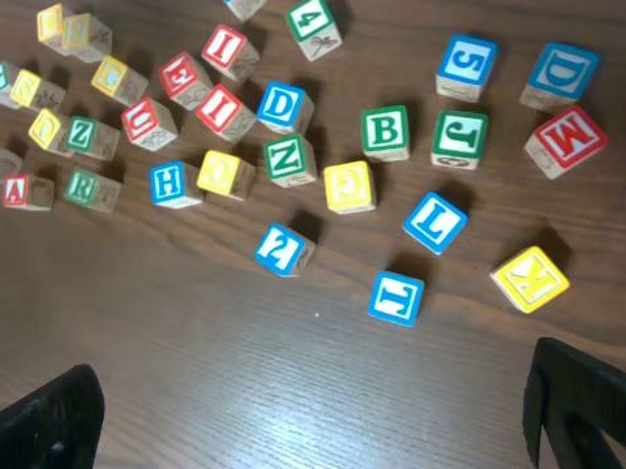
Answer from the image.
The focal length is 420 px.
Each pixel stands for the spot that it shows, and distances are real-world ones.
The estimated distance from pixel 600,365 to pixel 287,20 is 310 millimetres.
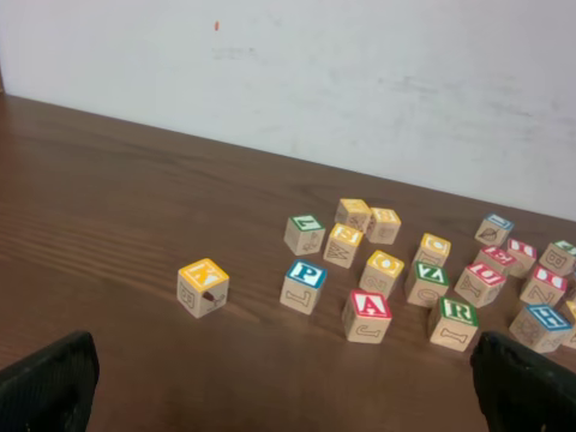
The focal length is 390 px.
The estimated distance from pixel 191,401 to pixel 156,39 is 515 millimetres.
